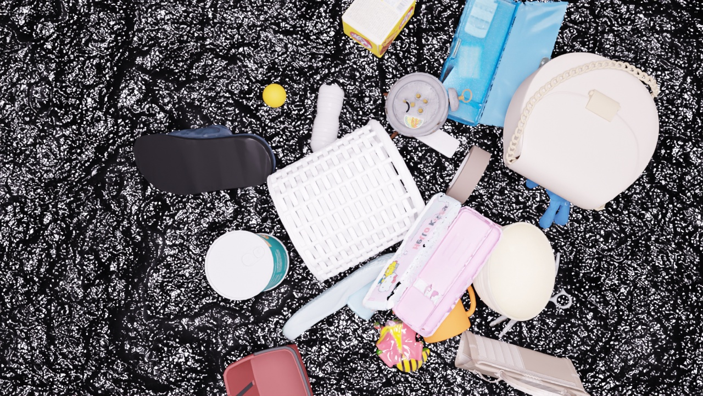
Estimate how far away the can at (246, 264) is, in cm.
79.6
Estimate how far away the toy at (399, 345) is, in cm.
82.6
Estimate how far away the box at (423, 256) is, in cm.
72.1
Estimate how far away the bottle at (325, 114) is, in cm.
86.2
